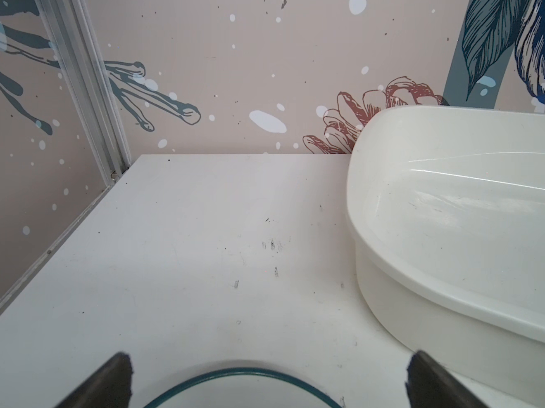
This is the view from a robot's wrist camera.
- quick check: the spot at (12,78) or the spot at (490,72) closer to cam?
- The spot at (12,78)
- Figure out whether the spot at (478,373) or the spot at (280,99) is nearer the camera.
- The spot at (478,373)
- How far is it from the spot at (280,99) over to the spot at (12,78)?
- 34 cm
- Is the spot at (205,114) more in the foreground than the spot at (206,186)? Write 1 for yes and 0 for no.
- 0
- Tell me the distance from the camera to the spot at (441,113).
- 37 cm
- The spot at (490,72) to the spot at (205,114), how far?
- 45 cm
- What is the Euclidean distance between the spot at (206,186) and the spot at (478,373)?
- 34 cm
